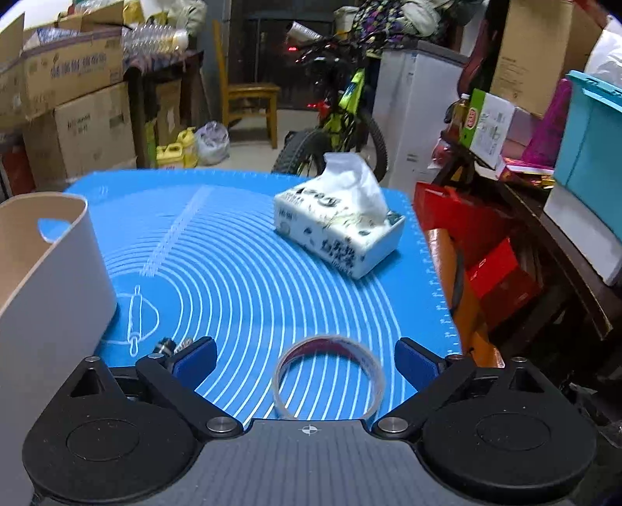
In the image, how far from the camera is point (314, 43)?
867mm

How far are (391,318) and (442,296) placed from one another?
77 millimetres

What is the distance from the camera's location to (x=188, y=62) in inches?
46.51

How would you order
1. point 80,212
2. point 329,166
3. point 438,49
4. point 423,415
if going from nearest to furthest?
point 423,415 → point 80,212 → point 329,166 → point 438,49

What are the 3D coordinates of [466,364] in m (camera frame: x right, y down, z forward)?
(0.051, 0.029, 0.081)

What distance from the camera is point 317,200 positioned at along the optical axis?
32.1 cm

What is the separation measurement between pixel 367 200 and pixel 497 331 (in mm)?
603

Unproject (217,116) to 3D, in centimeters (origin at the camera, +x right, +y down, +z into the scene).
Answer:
(-68.8, -115.5, 184.3)

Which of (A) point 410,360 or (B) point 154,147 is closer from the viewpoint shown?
(A) point 410,360

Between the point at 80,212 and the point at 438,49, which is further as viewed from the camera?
the point at 438,49

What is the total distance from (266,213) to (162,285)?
7.04 inches

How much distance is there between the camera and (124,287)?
27.3 centimetres

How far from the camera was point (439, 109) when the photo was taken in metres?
1.038

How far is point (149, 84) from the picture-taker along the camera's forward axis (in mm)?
951

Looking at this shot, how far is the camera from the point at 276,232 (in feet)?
1.196

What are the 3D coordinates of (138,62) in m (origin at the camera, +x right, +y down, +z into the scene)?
(-0.666, -0.814, 0.749)

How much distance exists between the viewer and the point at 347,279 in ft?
1.022

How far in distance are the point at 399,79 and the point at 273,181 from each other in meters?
1.117

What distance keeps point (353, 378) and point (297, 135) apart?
1.793 ft

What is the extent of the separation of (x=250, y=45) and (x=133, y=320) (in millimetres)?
2985

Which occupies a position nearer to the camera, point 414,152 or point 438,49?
point 438,49

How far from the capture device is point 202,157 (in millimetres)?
1526

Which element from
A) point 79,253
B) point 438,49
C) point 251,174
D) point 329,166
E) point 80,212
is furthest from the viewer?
point 438,49
